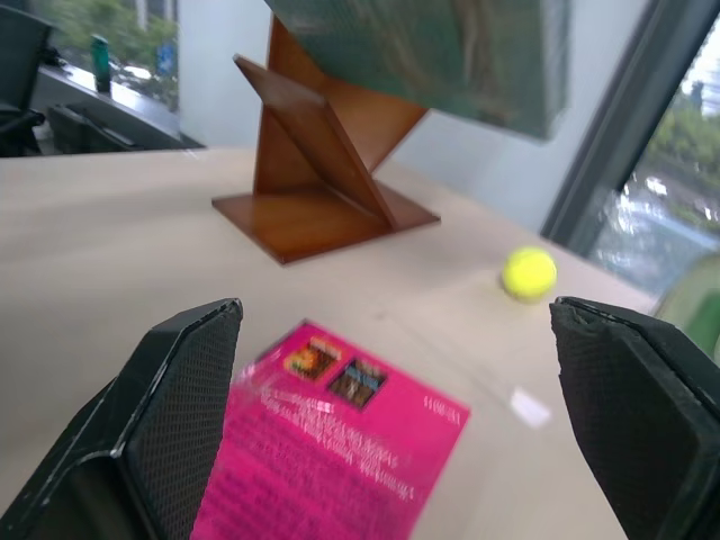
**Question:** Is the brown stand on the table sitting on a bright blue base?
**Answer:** No, its base is brown.

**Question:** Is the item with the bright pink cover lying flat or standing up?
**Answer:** It's lying flat on the table.

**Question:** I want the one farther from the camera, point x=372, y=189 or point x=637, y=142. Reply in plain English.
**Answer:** That's point x=637, y=142.

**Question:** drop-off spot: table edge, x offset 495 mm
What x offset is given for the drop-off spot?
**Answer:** 495 mm

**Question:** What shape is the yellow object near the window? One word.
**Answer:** Round

